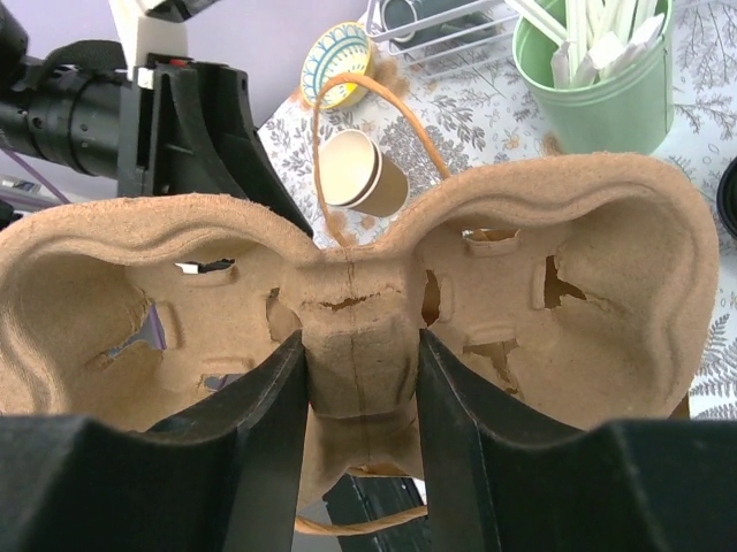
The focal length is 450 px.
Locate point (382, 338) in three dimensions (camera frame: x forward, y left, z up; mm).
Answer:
(122, -4, -15)

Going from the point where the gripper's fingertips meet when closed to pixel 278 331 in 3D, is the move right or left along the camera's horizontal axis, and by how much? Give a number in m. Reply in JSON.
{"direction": "left", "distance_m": 0.030}

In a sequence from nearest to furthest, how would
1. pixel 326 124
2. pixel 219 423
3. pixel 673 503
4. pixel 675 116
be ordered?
pixel 673 503, pixel 219 423, pixel 675 116, pixel 326 124

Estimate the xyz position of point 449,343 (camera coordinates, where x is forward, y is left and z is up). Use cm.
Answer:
(15.7, -2.8, -2.2)

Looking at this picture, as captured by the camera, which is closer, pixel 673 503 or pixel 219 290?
pixel 673 503

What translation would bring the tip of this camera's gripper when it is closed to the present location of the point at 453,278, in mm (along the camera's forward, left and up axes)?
(3, -30, 20)

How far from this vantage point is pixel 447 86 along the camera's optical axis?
568mm

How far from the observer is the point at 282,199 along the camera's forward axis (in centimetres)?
30.0

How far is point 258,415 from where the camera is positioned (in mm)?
78

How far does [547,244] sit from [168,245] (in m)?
0.116

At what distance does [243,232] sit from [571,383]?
117 millimetres

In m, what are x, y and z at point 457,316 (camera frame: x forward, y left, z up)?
(0.157, -0.031, -0.012)

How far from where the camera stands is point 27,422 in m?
0.034

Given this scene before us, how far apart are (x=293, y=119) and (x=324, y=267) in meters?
0.669

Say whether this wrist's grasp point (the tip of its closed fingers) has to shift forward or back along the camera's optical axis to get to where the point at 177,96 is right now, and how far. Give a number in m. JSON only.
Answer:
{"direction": "forward", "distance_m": 0.068}

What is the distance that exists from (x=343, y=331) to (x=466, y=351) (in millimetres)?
62

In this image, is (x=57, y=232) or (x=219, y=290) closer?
(x=57, y=232)

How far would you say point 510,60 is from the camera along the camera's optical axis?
0.525 m

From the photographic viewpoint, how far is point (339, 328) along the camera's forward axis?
120 millimetres

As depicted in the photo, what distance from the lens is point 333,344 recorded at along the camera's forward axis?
12.1 cm

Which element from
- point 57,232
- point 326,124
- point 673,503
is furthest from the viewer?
point 326,124

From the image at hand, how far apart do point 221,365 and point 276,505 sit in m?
0.084

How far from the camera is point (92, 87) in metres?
0.243

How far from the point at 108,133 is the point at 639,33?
32.7cm

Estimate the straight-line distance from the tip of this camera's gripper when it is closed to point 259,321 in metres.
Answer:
0.037

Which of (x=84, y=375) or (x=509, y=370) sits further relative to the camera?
(x=509, y=370)

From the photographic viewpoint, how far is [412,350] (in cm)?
12.9
